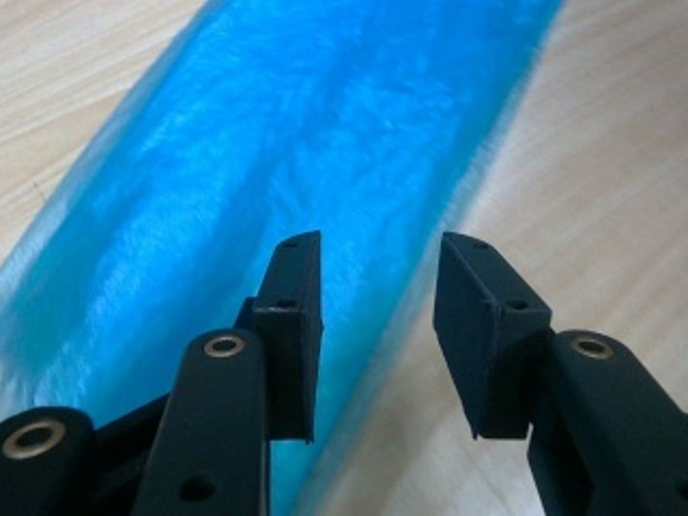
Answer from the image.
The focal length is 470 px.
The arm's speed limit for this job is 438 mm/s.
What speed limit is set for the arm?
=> The arm's speed limit is set to 438 mm/s.
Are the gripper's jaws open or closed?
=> The gripper's jaws are open.
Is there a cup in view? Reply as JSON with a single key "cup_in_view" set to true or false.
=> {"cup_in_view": false}
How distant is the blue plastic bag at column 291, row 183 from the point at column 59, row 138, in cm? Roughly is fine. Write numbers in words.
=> Nine centimetres.
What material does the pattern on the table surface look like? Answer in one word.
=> Wood
